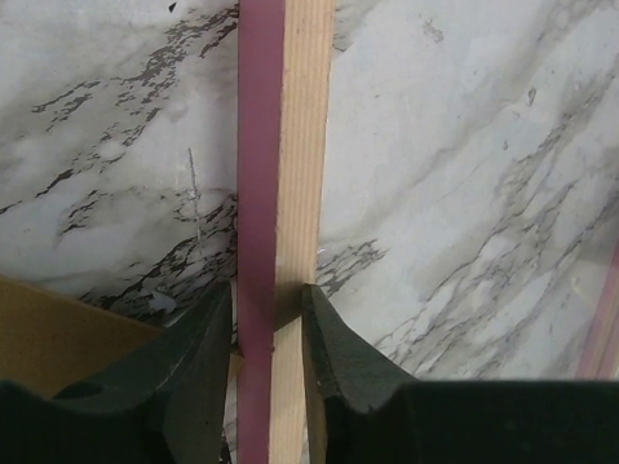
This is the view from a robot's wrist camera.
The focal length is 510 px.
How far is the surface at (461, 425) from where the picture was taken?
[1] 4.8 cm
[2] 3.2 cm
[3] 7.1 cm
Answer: [2]
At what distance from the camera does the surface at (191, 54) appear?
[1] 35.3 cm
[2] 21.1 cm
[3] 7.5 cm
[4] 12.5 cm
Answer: [4]
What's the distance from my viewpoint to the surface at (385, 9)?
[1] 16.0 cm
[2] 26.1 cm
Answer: [1]
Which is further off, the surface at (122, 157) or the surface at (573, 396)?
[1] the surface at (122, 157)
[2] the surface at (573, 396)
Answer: [1]
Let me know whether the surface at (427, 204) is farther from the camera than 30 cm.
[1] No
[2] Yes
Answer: [1]
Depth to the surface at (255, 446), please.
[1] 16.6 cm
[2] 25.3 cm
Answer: [1]
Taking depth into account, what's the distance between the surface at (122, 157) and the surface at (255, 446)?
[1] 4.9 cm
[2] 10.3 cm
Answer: [2]
